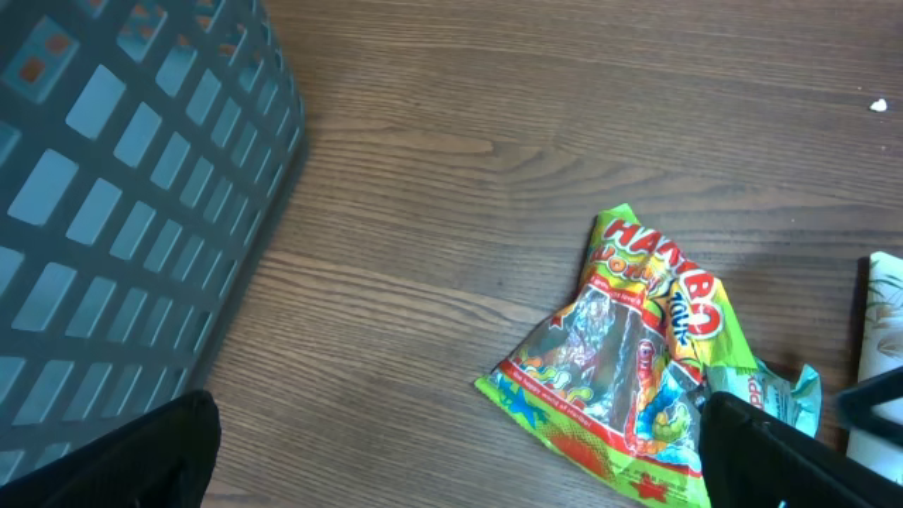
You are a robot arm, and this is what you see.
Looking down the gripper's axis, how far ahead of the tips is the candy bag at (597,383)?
13.6 centimetres along the approach axis.
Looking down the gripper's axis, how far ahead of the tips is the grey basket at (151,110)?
13.3 centimetres along the approach axis.
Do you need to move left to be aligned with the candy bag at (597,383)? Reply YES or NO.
NO.
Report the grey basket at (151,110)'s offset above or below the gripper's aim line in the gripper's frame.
The gripper should go 4.2 centimetres up.
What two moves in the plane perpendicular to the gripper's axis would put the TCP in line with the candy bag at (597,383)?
You'd move 8.4 centimetres right and 11.2 centimetres down.
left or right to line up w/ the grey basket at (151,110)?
left
